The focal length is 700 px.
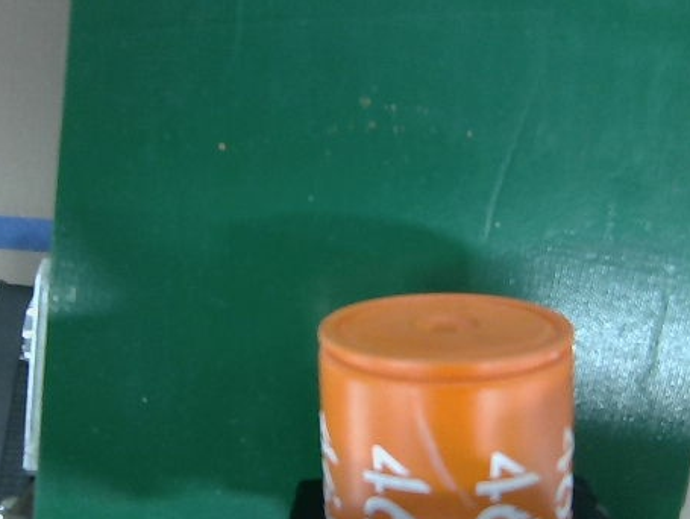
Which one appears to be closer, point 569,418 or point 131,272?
point 569,418

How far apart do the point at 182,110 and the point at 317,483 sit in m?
0.084

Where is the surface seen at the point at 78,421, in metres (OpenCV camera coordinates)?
(-0.058, 0.035, 0.155)

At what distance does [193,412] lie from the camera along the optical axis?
15.6cm

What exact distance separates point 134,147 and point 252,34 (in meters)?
0.034

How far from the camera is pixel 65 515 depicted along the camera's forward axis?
6.23 inches

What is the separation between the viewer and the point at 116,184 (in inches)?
5.83

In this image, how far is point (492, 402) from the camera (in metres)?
0.112

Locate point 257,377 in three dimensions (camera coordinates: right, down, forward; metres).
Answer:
(-0.019, 0.026, 0.155)

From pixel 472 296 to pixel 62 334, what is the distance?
0.286 feet

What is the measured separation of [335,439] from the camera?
124mm

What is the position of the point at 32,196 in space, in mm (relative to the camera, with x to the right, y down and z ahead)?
(-94, -19, 219)

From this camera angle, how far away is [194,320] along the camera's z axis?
153 mm

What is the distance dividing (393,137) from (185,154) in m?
0.043

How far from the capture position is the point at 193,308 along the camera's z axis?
15.3 cm

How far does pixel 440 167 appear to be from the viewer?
150 mm

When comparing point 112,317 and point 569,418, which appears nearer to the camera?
point 569,418

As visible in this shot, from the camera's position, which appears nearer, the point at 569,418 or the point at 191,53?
the point at 569,418

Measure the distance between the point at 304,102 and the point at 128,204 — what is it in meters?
0.042

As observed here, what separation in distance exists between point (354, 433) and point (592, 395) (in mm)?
68

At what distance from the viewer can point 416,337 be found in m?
0.123
